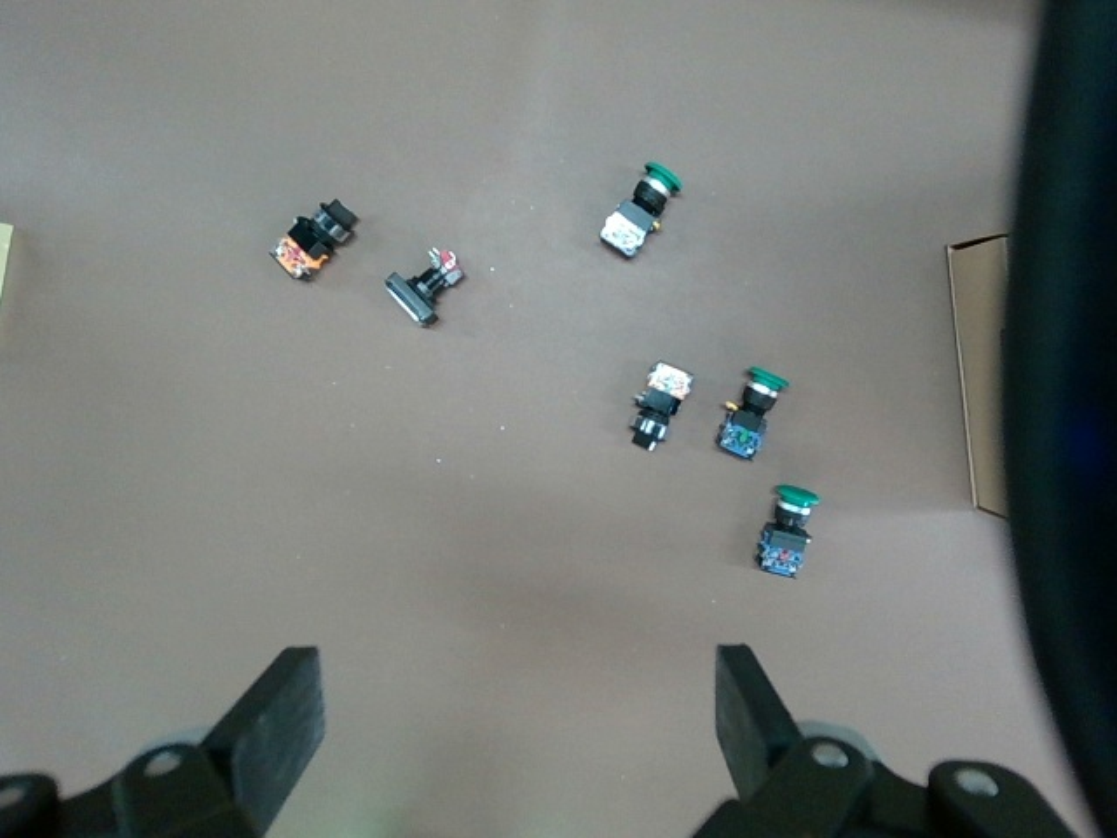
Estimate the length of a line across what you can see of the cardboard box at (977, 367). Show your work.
Real span ≈ 24.2 cm
Edges: (977, 240), (977, 507)
Apparent span = 507 − 240 = 267 px
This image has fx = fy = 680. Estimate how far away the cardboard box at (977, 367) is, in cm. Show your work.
Distance from the camera = focal length × real span ÷ apparent span = 680 × 24.2 ÷ 267 = 61.6 cm
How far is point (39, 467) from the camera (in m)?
0.650
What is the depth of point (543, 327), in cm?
62.1
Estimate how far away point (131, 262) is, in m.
0.628
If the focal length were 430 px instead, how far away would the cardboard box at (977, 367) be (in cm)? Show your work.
Distance from the camera = focal length × real span ÷ apparent span = 430 × 24.2 ÷ 267 = 39.0 cm
